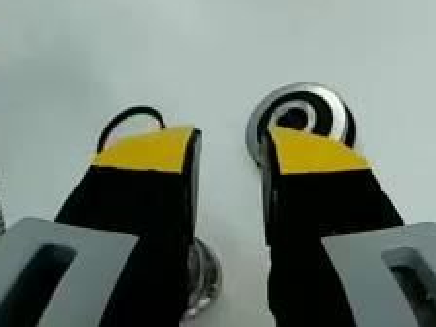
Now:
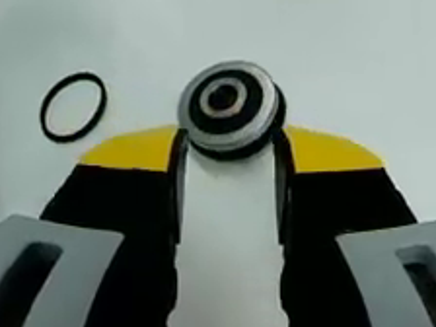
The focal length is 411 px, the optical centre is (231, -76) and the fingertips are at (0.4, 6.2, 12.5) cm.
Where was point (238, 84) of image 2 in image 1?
[301, 105]
